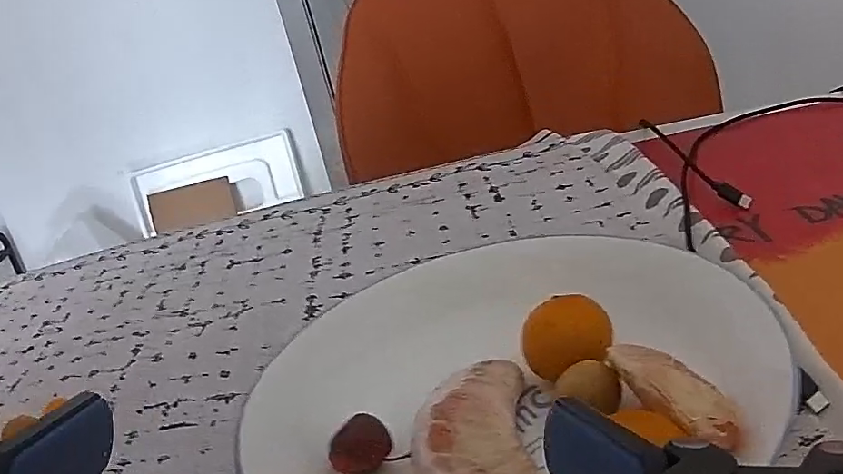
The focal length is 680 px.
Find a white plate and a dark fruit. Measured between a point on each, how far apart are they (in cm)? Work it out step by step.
White plate: at (398, 337), depth ≈ 30.7 cm
Dark fruit: at (362, 443), depth ≈ 24.3 cm
Gap in the image plane ≈ 3.6 cm
Depth gap = 30.7 − 24.3 = 6.4 cm
Straight-line distance = √(gap in the image plane² + depth gap²) = √(3.6² + 6.4²) = 7.3 cm
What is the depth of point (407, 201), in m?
0.503
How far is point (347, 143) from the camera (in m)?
0.733
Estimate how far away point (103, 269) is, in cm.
57.0
